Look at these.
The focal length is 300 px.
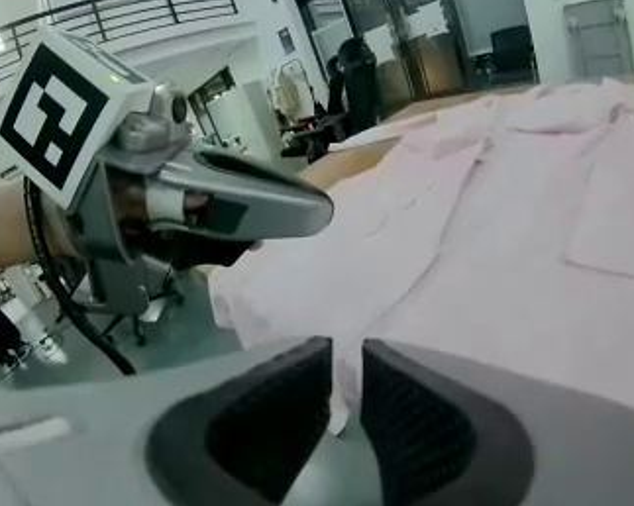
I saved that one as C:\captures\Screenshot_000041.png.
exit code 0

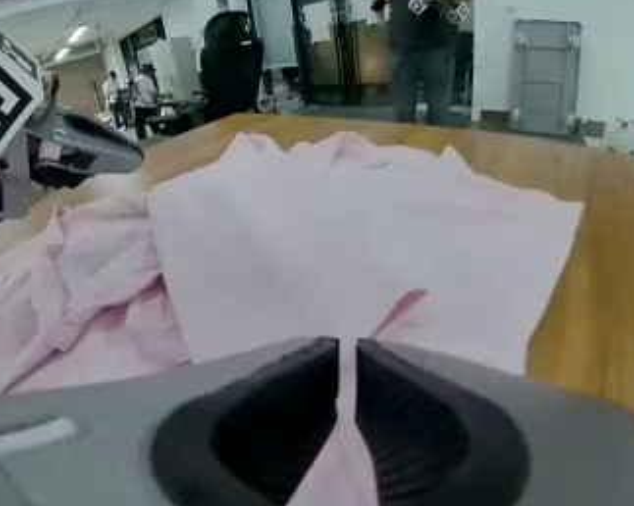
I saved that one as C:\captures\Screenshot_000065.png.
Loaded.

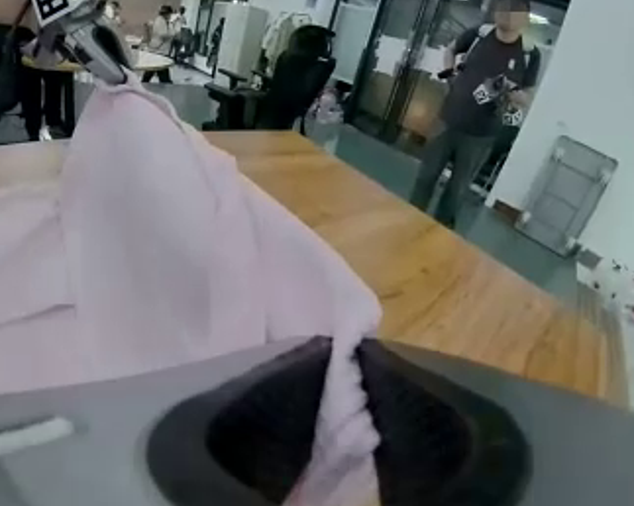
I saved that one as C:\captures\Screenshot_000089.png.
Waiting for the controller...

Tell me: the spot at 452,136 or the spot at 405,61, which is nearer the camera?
the spot at 452,136
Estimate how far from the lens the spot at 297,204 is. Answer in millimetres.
563 mm
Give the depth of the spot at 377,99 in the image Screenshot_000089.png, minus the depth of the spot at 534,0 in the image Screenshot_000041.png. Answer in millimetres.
2045 mm
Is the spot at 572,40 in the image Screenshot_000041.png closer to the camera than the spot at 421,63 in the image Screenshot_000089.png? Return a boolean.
true
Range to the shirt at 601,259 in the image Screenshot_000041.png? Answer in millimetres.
176 mm
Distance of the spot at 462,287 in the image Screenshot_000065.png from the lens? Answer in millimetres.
189 mm
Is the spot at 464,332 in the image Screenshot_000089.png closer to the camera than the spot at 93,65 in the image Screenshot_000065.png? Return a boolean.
true
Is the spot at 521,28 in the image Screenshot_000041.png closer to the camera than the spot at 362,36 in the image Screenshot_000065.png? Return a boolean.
true
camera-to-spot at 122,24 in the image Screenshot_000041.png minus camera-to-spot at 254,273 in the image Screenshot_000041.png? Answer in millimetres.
2989 mm
